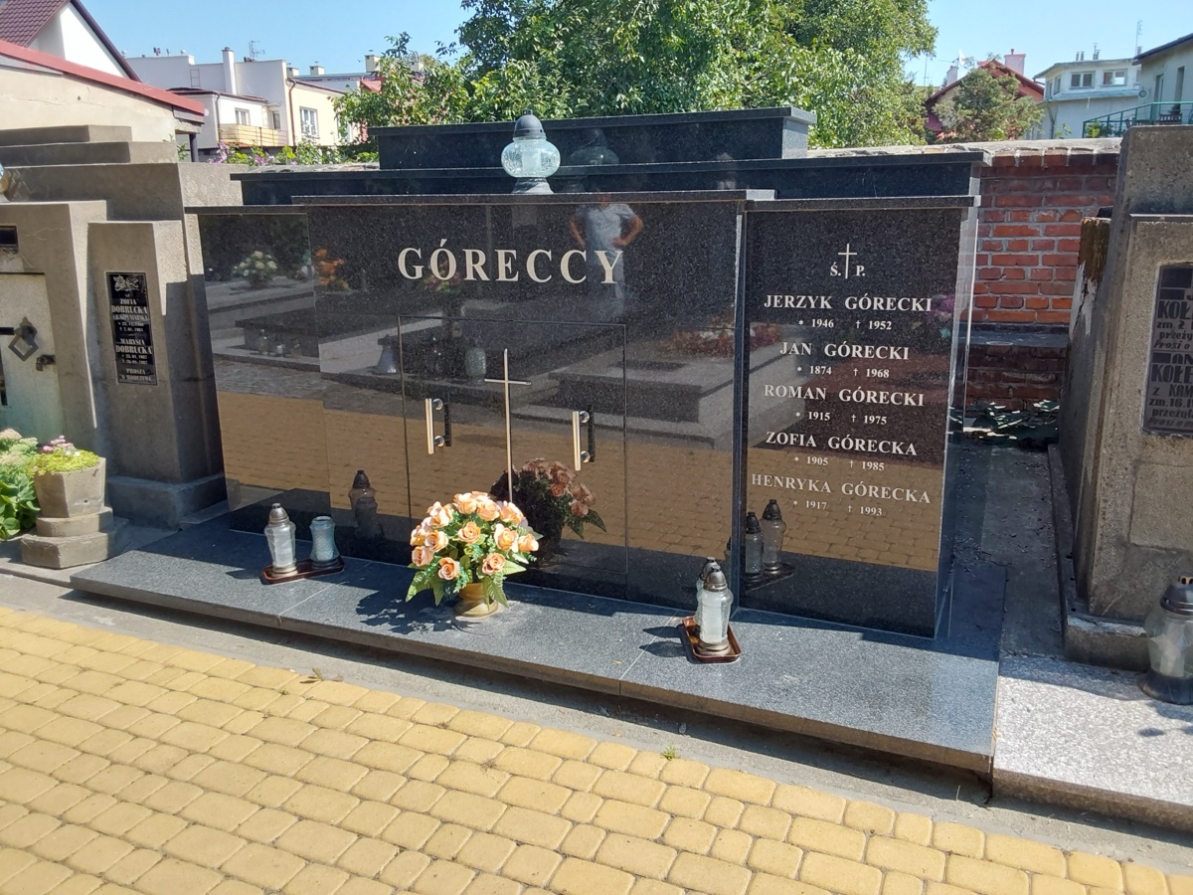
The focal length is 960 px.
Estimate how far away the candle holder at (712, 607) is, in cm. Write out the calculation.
Edges: (705, 562), (719, 662)
Physical size ≈ 31.1 cm
Apparent size = √((719 - 705)² + (662 - 562)²) = 101 px
Distance from the camera = focal length × physical size / apparent size = 960 × 31.1 / 101 = 295.6 cm
